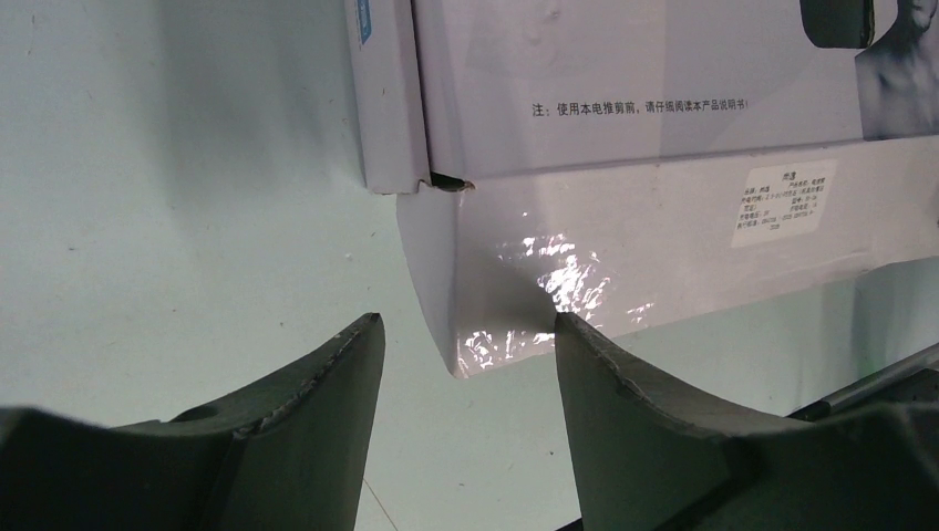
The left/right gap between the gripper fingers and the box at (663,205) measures 5.8 centimetres right.
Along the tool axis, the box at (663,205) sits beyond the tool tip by 2.2 centimetres.
